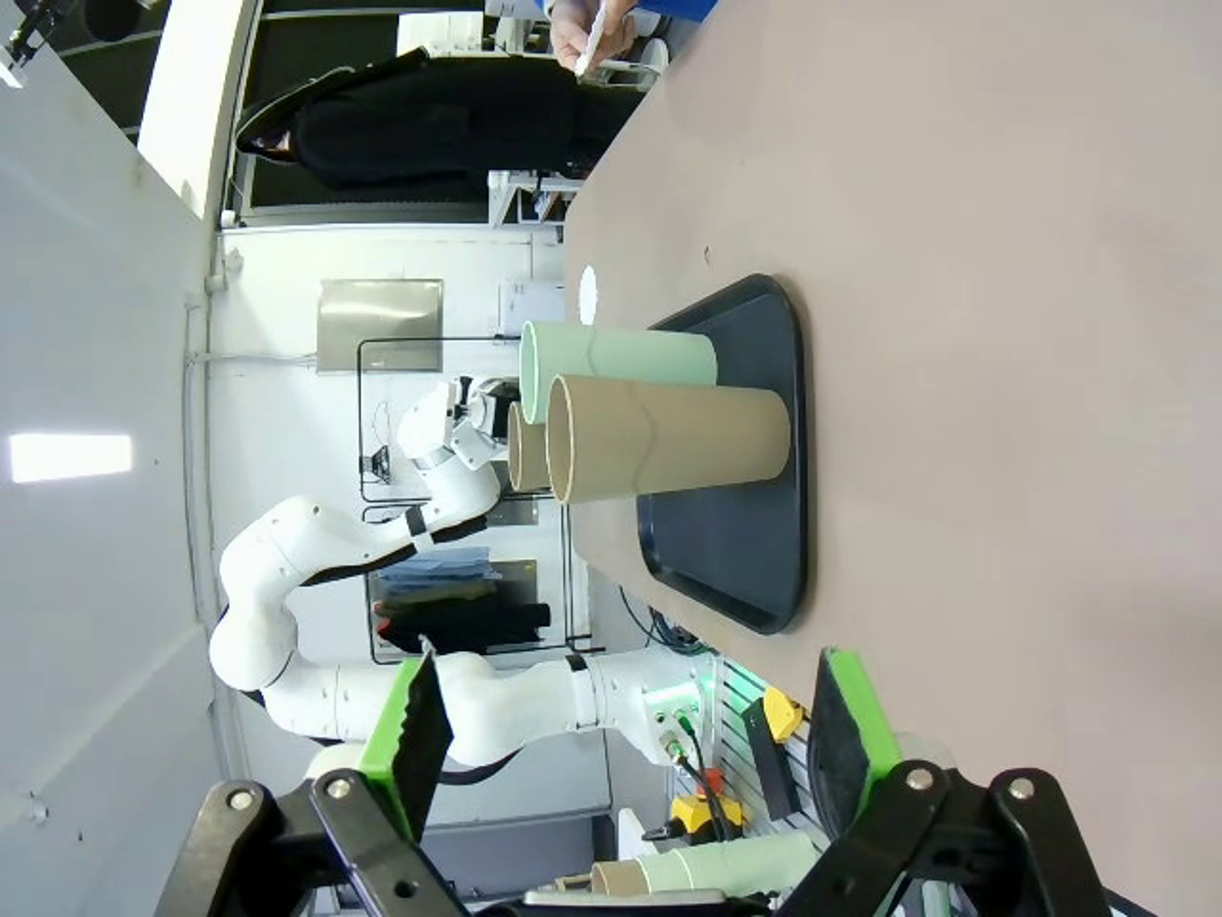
**Give an estimate of the distance between the mint green cup seen at (x=669, y=358) and the black tray seen at (x=728, y=545).**
roughly 6.4 inches

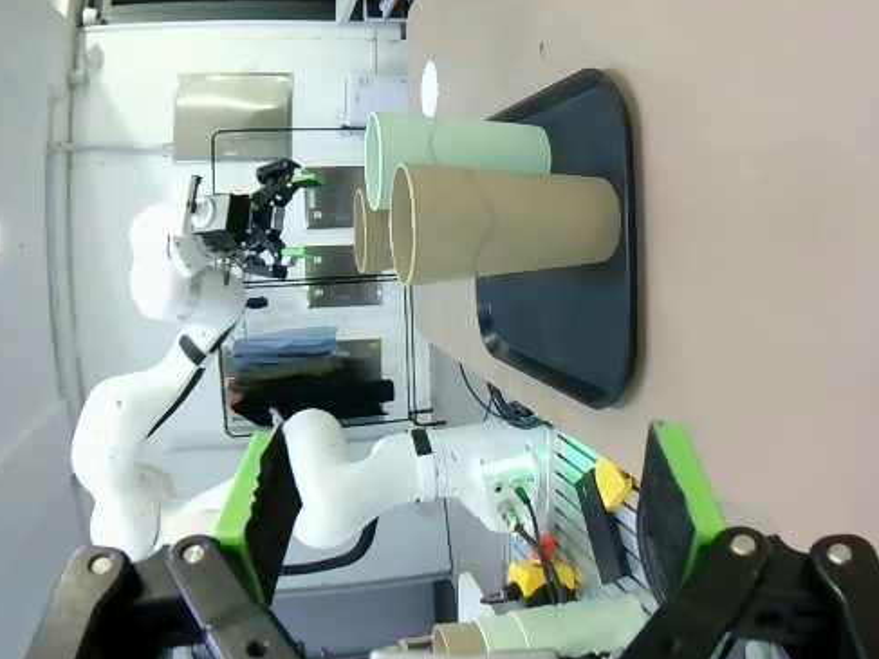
**Give an estimate of the distance between the tan cup seen at (x=464, y=222) and the black tray seen at (x=562, y=324).**
roughly 7.2 inches

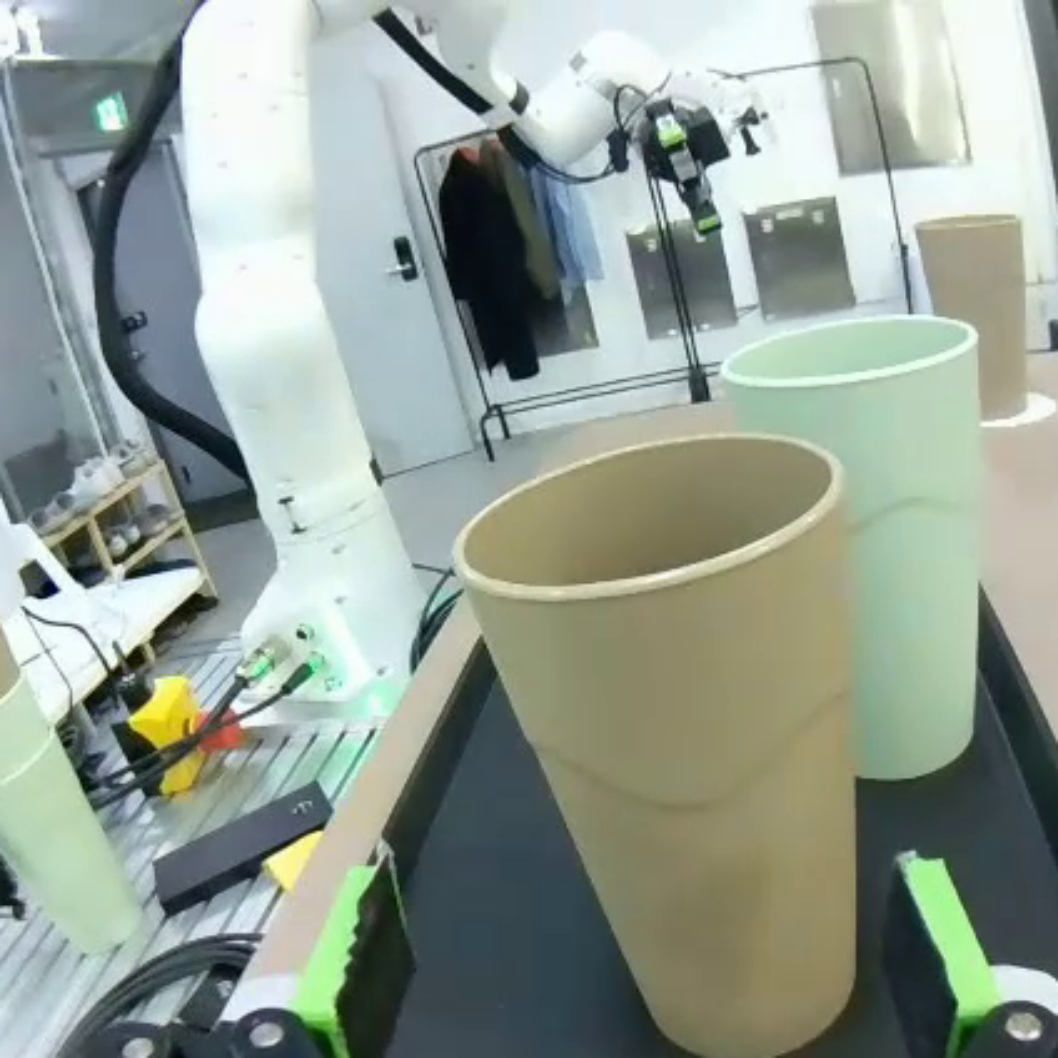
**Give an estimate of the distance between the mint cup seen at (x=879, y=388) and the tan cup seen at (x=657, y=587).**
roughly 5.1 inches

